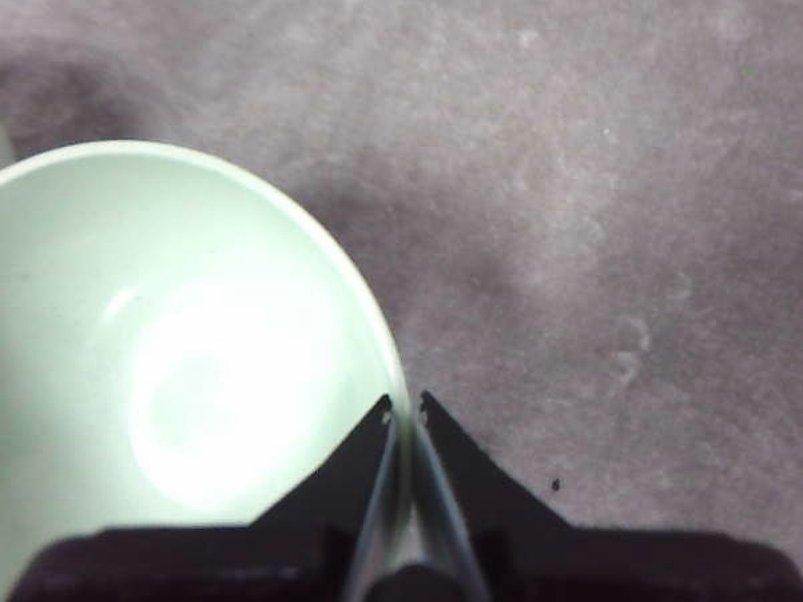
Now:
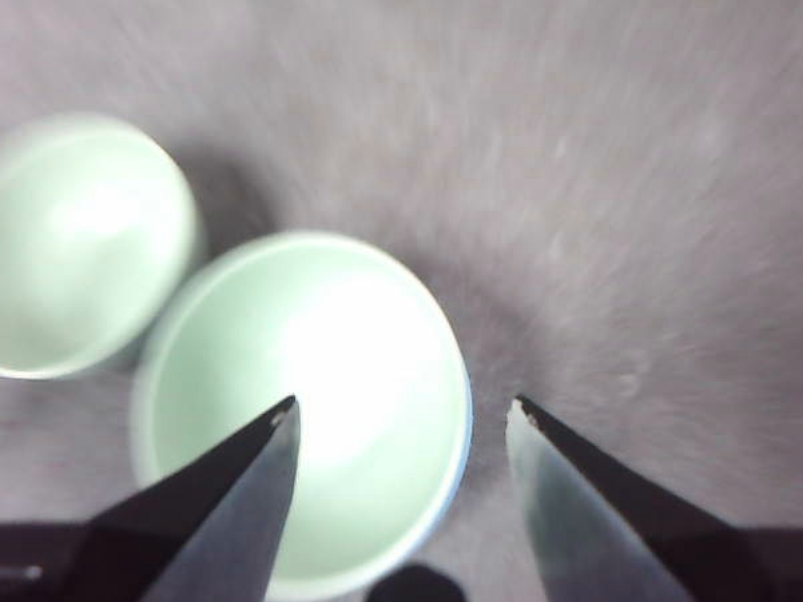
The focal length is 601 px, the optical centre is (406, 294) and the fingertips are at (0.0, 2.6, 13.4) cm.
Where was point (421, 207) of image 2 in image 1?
[336, 125]
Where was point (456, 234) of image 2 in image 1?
[384, 160]
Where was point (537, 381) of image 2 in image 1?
[500, 364]
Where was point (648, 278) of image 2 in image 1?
[650, 214]
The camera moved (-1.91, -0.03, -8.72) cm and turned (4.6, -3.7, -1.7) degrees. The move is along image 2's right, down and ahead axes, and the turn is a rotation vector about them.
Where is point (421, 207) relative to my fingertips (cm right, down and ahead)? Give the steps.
In image 1: (336, 125)
Lens distortion: small
Corrected for the turn = (336, 125) rotated by (-4.6, 3.7, 1.7) degrees = (380, 175)
Shift in x = 380 - 421 = -41 px
Pixels from centre = 380 - 406 = -26 px
Depth = (focal length × move right - pixels from centre × move ahead) / shift = (601 × (-1.91) - (-26) × (-8.72)) / (-41) = (-1147.91 - 226.72) / (-41) = -1374.63 / (-41) = 33.5 cm
Right of the camera = (x - centre x) × depth / focal length = (421 - 406) × 33.5 / 601 = 0.8 cm
Down from the camera = (y - centre y) × depth / focal length = (207 - 294) × 33.5 / 601 = -4.8 cm
From the fingertips = (right, down, depth) - fingertips = (0.8, -4.8, 33.5) - (0.0, 2.6, 13.4) = (0.8, -7.4, 20.1) cm
Is that point where the fingertips would close? no
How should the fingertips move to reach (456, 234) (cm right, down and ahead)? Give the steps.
In image 1: (384, 160)
Lens distortion: small
Corrected for the turn = (384, 160) rotated by (-4.6, 3.7, 1.7) degrees = (426, 210)
Shift in x = 426 - 456 = -30 px
Pixels from centre = 426 - 406 = 20 px
Depth = (focal length × move right - pixels from centre × move ahead) / shift = (601 × (-1.91) - 20 × (-8.72)) / (-30) = (-1147.91 - (-174.4)) / (-30) = -973.51 / (-30) = 32.5 cm
Right of the camera = (x - centre x) × depth / focal length = (456 - 406) × 32.5 / 601 = 2.7 cm
Down from the camera = (y - centre y) × depth / focal length = (234 - 294) × 32.5 / 601 = -3.2 cm
From the fingertips = (right, down, depth) - fingertips = (2.7, -3.2, 32.5) - (0.0, 2.6, 13.4) = (2.7, -5.8, 19.1) cm
Is that point where the fingertips would close? no
